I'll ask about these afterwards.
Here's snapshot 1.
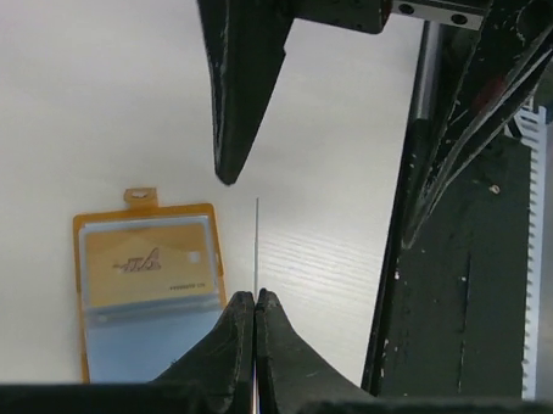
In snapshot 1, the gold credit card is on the left.
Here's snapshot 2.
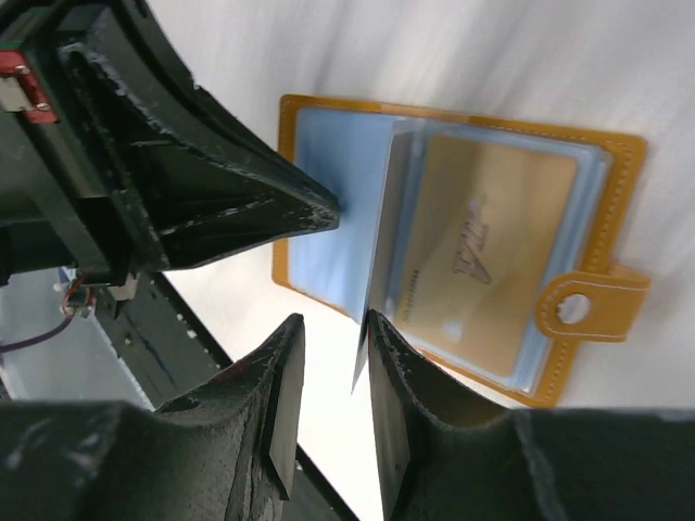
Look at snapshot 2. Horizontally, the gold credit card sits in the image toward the right.
